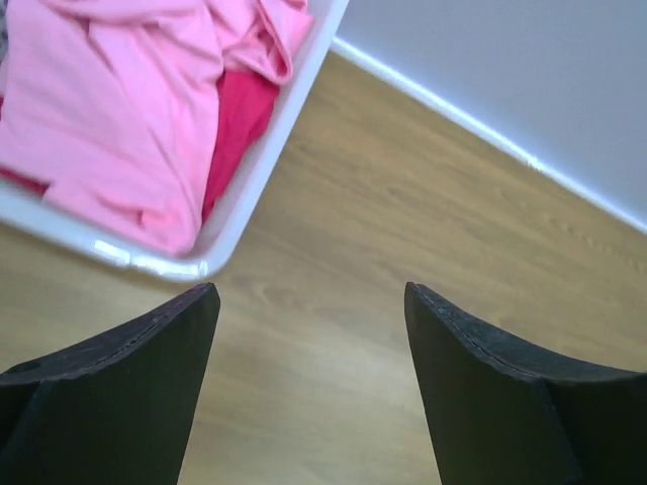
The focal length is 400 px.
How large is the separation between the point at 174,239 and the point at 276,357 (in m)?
0.156

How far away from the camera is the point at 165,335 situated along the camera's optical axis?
0.102 m

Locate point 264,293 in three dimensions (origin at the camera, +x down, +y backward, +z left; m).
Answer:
(0.046, -0.402, 0.063)

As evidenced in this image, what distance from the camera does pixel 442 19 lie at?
0.438 metres

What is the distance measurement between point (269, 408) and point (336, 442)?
0.256 ft

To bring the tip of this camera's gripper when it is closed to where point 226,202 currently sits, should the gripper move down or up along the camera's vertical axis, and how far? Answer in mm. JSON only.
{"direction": "up", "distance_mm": 54}

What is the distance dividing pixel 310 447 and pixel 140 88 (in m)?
0.361

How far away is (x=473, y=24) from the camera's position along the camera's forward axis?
1.420 ft

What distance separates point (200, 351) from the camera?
0.129 metres

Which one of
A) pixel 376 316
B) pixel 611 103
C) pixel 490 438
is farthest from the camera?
pixel 611 103

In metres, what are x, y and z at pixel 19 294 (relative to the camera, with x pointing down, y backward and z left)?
(0.039, -0.331, 0.259)

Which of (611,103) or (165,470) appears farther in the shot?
(611,103)

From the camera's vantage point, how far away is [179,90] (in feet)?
1.102

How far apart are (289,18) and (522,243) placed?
0.403 meters

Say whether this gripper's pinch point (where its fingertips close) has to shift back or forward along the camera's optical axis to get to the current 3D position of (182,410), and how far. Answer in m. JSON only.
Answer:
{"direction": "back", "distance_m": 0.036}

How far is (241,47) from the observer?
35.3 centimetres

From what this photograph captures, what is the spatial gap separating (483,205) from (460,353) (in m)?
0.478

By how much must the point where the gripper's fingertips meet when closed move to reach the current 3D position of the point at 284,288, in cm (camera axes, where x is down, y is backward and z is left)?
(2.5, -26.1, 3.7)

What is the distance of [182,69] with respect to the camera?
33.5cm

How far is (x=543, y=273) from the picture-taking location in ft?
1.771

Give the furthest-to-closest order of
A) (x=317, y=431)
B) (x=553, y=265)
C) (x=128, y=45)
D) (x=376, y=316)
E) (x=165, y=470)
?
(x=553, y=265) > (x=376, y=316) > (x=317, y=431) > (x=128, y=45) > (x=165, y=470)

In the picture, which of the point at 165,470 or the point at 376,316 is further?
the point at 376,316

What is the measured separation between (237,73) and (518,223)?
0.412 metres

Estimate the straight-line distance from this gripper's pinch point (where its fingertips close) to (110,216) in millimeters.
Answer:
210

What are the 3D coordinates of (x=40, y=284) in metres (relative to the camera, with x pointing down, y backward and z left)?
(0.031, -0.337, 0.246)

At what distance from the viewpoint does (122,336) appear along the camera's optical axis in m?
0.093

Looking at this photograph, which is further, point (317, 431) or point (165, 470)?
point (317, 431)
